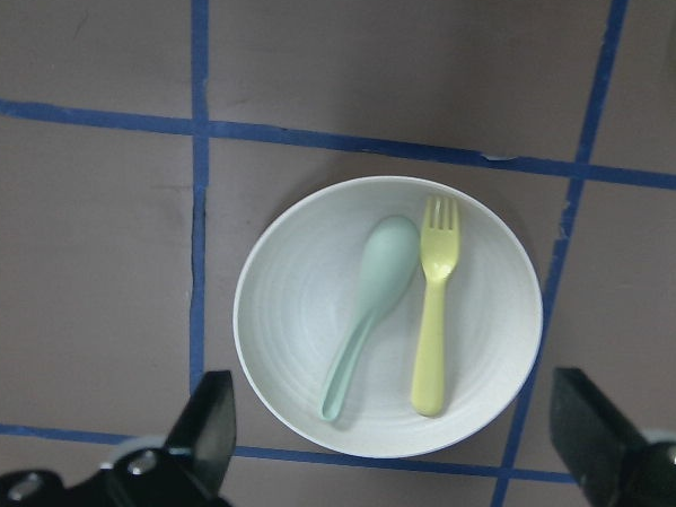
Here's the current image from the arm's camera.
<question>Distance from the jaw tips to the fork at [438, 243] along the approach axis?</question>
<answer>0.183 m.</answer>
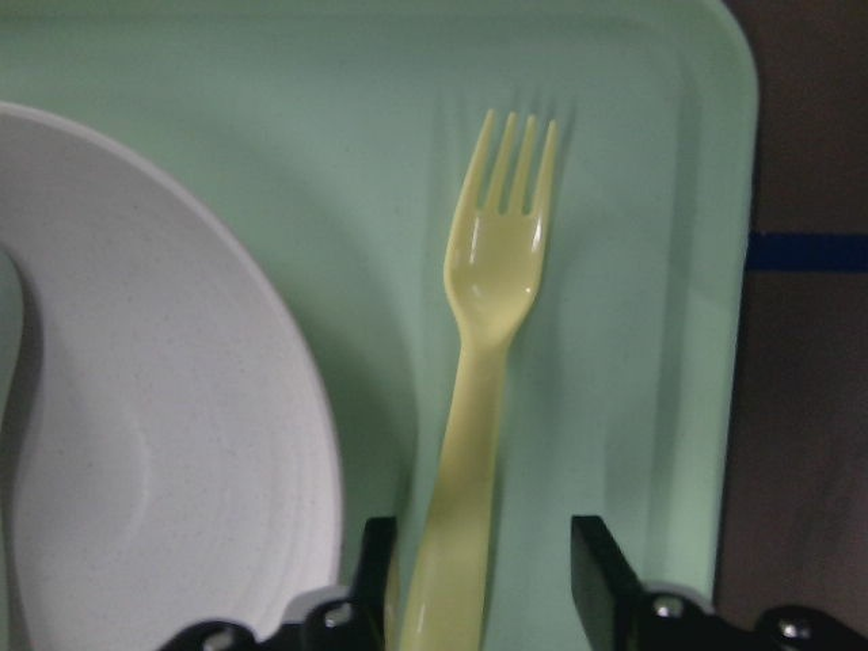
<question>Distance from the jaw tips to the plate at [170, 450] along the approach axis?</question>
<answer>0.018 m.</answer>
